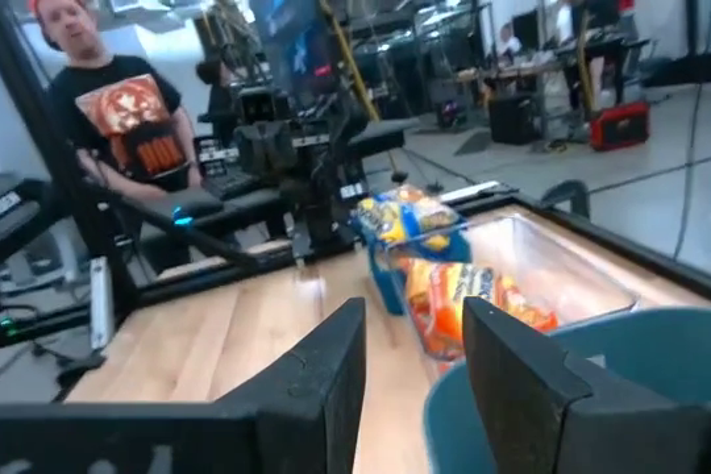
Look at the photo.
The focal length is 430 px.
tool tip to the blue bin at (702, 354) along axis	10.5 centimetres
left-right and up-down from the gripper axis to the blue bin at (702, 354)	right 17.1 centimetres, then down 8.9 centimetres
